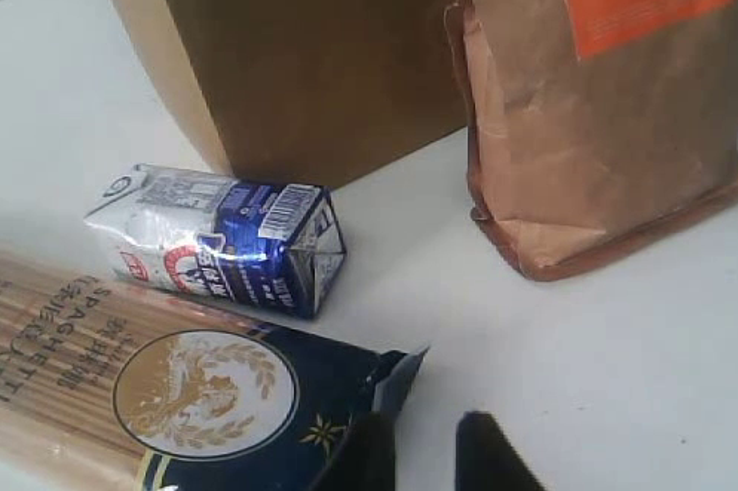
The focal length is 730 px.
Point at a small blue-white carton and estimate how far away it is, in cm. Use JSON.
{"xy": [224, 238], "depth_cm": 29.5}
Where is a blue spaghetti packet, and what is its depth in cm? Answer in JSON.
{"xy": [121, 395], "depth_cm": 26.7}
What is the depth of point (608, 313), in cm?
29.6
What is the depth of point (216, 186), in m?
0.312
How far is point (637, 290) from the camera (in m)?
0.303
